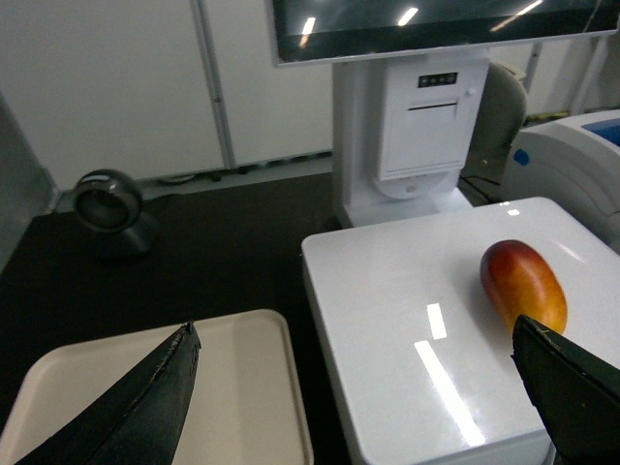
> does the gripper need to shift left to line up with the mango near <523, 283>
no
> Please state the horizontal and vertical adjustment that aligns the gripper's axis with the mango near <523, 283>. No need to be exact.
18 centimeters to the right / 14 centimeters down
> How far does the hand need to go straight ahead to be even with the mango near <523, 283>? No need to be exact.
about 21 centimeters
